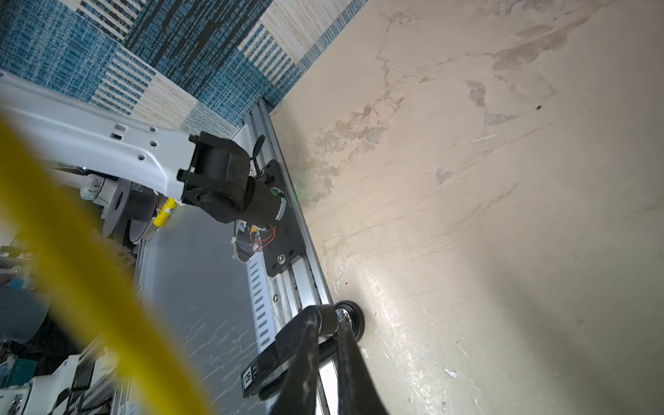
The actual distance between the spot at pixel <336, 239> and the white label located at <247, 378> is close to 174 mm.
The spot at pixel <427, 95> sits 292 mm from the camera.
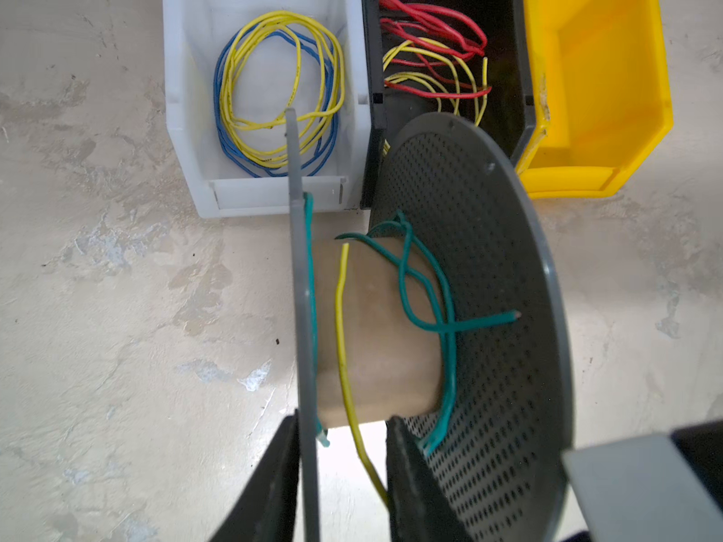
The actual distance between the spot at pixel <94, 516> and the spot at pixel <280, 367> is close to 168 mm.
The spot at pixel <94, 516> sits 222 mm from the camera.
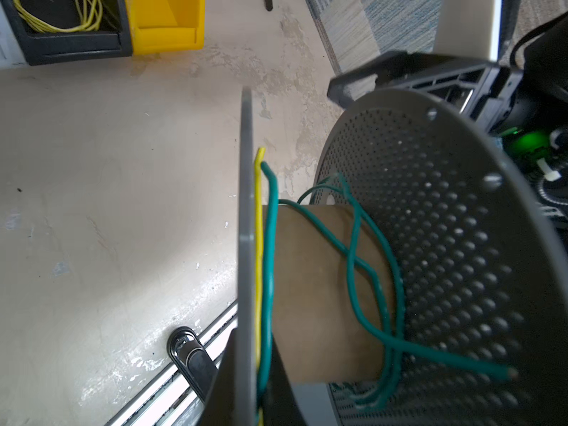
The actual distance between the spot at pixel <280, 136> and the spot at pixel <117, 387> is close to 473 mm.
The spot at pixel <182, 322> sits 336 mm from the camera.
